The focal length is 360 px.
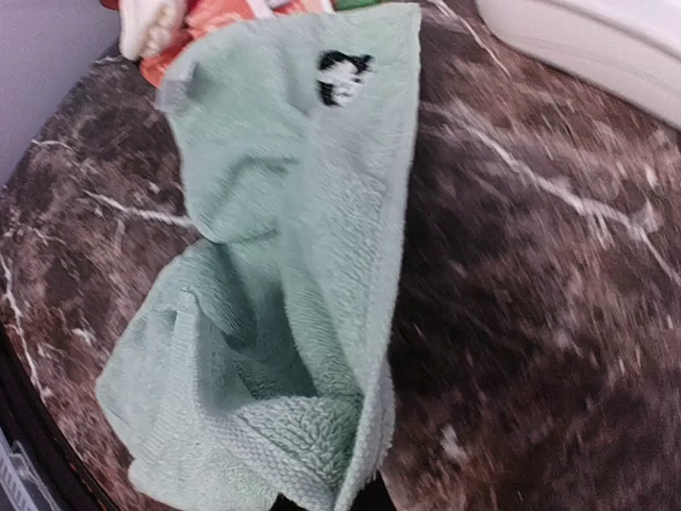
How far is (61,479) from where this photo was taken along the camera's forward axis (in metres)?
0.202

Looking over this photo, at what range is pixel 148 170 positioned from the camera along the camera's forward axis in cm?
29.2

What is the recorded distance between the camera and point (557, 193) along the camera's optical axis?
0.192 m

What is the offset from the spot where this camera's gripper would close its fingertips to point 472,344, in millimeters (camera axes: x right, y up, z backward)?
(73, 6, -82)

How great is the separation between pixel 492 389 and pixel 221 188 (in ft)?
0.634

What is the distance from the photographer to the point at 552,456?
14.2 cm

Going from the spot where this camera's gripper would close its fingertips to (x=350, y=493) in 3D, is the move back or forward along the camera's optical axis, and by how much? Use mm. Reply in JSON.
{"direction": "back", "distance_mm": 32}

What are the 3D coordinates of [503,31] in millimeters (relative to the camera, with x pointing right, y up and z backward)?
(135, 175, -226)

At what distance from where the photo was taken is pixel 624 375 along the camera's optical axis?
0.145 metres

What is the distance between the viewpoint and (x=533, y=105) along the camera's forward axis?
0.717 feet

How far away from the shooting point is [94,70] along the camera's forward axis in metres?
0.436

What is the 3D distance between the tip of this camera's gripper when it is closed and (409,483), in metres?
0.098

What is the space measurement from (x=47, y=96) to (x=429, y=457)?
0.694 metres

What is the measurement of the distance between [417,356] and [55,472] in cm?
30.2

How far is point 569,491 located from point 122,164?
1.391 feet

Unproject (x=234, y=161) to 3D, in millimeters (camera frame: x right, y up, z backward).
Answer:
(-61, 60, -221)

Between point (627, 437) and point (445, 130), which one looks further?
point (445, 130)

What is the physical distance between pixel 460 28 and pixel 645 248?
9.20 inches

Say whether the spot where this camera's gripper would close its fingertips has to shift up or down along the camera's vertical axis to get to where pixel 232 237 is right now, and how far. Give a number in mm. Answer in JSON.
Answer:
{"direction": "up", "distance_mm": 63}

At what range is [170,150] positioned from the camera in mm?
293

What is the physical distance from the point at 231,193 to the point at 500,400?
194mm

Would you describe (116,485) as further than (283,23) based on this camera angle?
No

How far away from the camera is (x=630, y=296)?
158 millimetres

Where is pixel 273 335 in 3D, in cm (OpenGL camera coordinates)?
(-3.0, -4.2, -18.9)

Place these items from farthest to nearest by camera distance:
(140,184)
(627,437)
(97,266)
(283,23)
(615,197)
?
(140,184) > (97,266) > (283,23) > (615,197) > (627,437)

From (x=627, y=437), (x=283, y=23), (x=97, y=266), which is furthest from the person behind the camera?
(x=97, y=266)

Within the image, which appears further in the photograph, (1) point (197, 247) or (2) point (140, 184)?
(2) point (140, 184)
